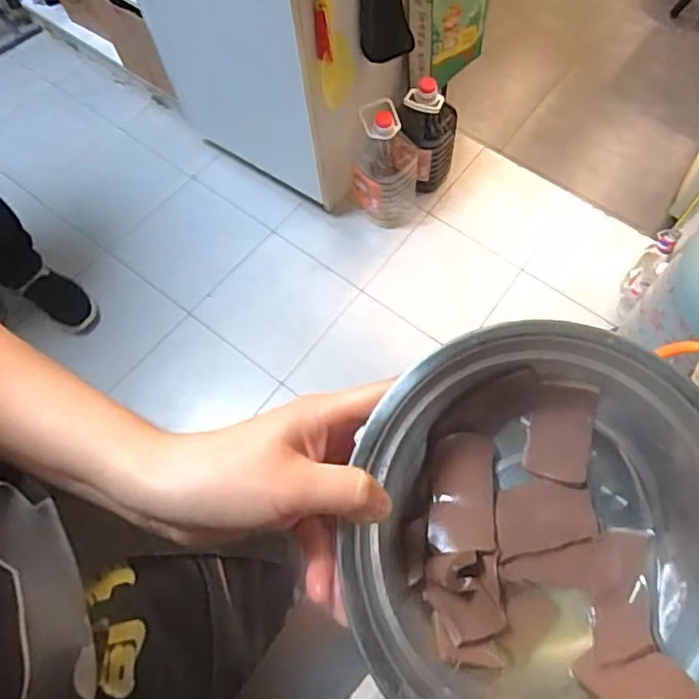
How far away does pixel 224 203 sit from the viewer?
156.0 cm

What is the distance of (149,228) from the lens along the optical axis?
1593mm

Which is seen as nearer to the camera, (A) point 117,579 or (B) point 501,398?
(B) point 501,398

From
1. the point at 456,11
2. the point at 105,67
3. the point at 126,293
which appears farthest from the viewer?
the point at 105,67

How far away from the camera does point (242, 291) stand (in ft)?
4.841

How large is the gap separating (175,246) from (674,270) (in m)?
1.178

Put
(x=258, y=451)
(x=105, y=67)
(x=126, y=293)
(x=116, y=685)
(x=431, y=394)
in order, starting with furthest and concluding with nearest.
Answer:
1. (x=105, y=67)
2. (x=126, y=293)
3. (x=116, y=685)
4. (x=431, y=394)
5. (x=258, y=451)

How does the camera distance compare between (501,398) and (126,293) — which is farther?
(126,293)

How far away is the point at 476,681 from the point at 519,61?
2.111 m

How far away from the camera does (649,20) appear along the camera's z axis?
2087mm

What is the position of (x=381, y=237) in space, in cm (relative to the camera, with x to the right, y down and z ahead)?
(8.8, -29.8, 150.8)

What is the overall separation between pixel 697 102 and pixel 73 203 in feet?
6.535

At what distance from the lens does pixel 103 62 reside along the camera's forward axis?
1.741 m

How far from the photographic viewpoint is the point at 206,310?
1463mm

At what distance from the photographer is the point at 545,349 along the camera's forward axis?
307mm

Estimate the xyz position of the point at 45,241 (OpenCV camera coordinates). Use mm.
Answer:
(-781, -299, 1626)

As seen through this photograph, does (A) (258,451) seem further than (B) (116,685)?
No

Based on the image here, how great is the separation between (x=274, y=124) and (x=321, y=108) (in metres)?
0.159

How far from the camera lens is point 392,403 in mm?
302

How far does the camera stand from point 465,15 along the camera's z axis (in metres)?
1.390

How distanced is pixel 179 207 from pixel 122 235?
171mm

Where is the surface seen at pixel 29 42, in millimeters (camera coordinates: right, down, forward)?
(-962, -939, 1788)

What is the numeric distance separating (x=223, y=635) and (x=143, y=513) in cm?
25.3
